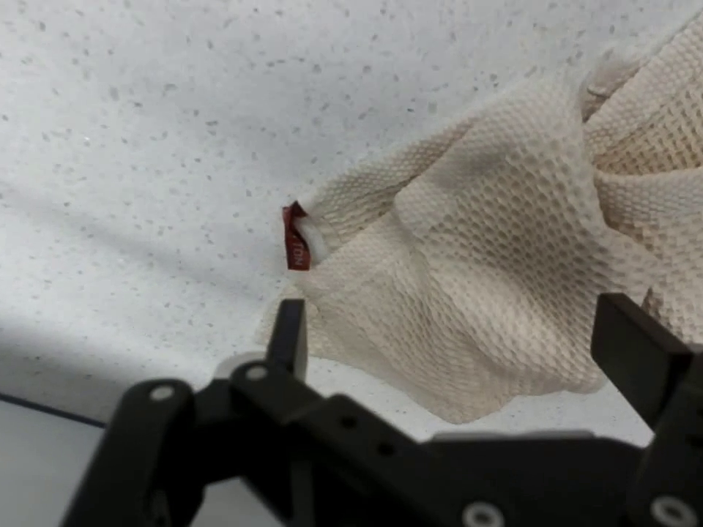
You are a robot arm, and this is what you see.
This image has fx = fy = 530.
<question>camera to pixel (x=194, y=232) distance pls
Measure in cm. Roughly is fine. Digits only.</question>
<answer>25</answer>
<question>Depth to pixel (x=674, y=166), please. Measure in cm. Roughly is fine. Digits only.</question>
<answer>22</answer>
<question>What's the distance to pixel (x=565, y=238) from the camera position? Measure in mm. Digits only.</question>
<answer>203</answer>
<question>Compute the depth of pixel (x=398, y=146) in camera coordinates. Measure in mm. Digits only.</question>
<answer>227</answer>
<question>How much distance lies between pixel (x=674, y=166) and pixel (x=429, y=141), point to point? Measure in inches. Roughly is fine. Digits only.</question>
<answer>4</answer>
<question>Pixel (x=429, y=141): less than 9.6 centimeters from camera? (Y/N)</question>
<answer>N.</answer>
